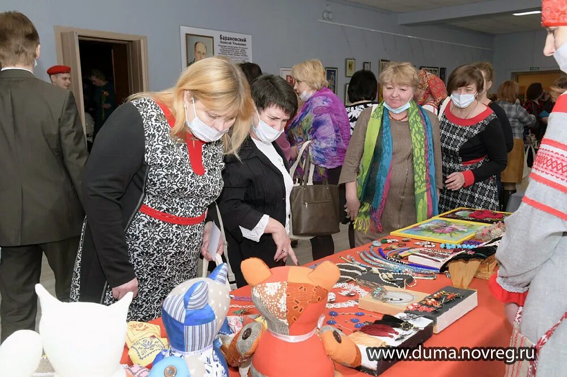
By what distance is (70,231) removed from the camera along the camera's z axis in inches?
90.0

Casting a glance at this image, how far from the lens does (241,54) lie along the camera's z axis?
6203mm

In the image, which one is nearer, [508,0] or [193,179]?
[193,179]

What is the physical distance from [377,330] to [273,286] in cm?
37

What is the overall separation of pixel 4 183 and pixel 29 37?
68 centimetres

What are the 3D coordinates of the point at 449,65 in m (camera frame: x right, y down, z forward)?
(3.77, -2.79, 10.70)

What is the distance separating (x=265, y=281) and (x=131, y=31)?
4750 mm

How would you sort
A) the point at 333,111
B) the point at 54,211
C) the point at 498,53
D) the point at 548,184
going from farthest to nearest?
the point at 498,53 → the point at 333,111 → the point at 54,211 → the point at 548,184

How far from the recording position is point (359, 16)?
26.7 feet

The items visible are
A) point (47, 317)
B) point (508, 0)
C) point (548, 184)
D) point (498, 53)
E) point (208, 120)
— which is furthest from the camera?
point (498, 53)

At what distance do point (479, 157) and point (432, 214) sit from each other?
1.65 feet

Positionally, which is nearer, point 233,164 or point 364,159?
point 233,164

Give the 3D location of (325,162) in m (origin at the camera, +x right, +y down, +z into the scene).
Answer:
(0.30, -0.19, 3.35)

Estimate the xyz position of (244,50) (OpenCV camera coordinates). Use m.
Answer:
(-0.52, -1.82, 6.22)

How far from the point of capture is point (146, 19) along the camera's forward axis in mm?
5145

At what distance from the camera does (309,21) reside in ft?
23.5

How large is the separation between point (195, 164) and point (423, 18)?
27.4ft

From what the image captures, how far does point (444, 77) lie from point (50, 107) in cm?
984

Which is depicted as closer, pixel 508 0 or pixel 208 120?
pixel 208 120

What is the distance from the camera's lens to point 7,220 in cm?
217

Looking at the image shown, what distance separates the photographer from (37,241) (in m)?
2.22

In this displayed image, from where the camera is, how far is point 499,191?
9.40ft

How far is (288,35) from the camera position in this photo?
6848mm
